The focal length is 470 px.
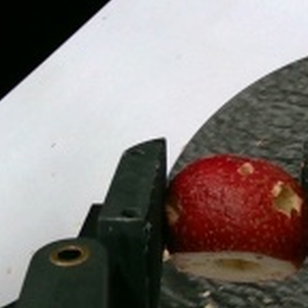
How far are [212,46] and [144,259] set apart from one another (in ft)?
1.08

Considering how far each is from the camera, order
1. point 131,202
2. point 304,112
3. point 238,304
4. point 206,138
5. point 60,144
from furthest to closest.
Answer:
point 60,144, point 206,138, point 304,112, point 238,304, point 131,202

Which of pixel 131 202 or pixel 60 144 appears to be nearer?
pixel 131 202

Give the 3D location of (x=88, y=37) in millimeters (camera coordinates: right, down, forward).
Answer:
(-70, -128, 512)

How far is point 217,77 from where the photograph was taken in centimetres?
35.2

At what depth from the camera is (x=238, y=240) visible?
0.278ft

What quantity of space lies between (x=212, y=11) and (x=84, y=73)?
0.14 meters

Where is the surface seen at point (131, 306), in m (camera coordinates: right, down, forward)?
(-0.003, 0.024, 0.074)

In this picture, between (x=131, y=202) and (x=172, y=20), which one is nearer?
(x=131, y=202)

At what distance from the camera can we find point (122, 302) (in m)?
0.07

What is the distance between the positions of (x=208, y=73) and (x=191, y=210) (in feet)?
0.94

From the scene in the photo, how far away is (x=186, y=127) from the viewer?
335 mm

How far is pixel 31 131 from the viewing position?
1.478 ft

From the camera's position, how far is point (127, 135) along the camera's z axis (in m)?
0.37

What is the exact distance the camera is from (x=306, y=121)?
0.856 ft

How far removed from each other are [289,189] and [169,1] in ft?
1.36

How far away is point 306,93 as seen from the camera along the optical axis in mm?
269

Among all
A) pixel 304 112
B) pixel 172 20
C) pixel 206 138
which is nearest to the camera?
pixel 304 112

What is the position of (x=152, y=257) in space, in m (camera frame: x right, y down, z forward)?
(0.000, 0.017, 0.077)

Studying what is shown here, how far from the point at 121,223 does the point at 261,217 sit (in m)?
0.03

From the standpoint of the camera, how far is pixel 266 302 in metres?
0.21

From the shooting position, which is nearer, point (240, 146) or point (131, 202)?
point (131, 202)
